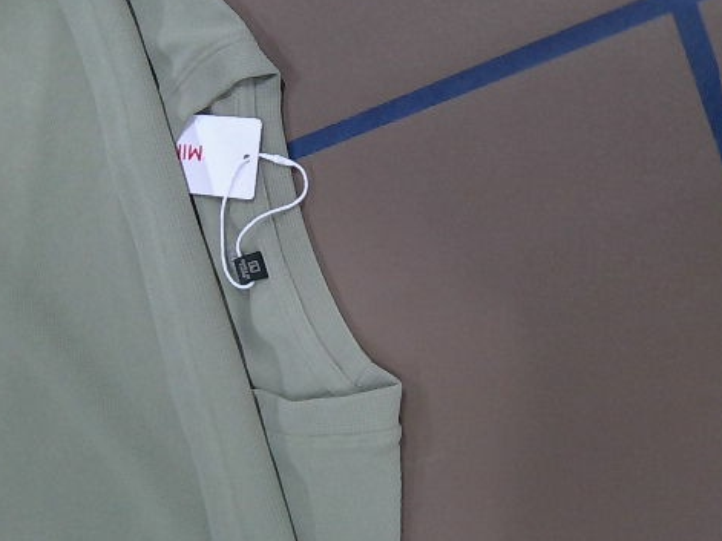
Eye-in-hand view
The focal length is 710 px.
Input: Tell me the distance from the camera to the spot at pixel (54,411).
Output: approximately 40.3 cm
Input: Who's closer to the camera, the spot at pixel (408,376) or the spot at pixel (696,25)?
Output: the spot at pixel (696,25)
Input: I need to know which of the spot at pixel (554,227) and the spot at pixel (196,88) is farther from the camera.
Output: the spot at pixel (196,88)
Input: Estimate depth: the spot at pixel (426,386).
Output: approximately 32.9 cm
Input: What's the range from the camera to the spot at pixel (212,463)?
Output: approximately 36.6 cm
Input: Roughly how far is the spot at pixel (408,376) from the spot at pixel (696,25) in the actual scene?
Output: approximately 19.6 cm
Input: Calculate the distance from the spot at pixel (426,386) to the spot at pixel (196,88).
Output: approximately 19.0 cm
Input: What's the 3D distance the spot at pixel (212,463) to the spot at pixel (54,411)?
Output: approximately 10.3 cm
